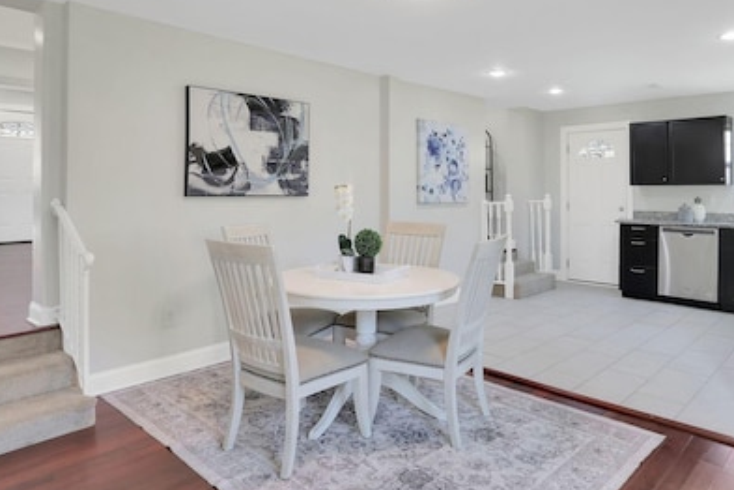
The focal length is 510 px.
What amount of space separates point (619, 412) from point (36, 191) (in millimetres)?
3698

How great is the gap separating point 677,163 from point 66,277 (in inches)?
231

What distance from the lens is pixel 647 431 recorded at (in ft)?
8.61

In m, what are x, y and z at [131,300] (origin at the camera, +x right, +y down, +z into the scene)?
(-1.45, 0.32, 3.46)

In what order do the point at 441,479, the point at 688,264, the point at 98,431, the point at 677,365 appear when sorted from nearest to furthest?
the point at 441,479 < the point at 98,431 < the point at 677,365 < the point at 688,264

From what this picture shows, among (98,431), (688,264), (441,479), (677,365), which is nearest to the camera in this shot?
(441,479)

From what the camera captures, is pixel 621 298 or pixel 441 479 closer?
pixel 441 479

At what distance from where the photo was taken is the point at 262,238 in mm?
3557

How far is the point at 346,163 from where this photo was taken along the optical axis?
179 inches

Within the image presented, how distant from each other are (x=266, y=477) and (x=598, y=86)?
15.6 ft

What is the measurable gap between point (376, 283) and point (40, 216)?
7.08ft

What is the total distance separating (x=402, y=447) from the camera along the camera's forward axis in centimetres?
257

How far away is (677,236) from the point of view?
17.2 ft

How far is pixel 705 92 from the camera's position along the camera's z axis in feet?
16.8

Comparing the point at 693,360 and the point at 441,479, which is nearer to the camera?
the point at 441,479

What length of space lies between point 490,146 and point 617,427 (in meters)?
5.13

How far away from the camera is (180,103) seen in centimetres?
352

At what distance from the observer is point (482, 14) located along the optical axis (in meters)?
3.00

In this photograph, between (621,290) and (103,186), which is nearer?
(103,186)

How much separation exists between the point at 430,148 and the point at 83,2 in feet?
10.3

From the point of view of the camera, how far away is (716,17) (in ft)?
9.35

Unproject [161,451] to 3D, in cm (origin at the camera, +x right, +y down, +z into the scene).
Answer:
(-95, 96, 268)

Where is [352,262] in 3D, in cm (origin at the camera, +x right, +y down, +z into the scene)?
(-7, 9, 300)
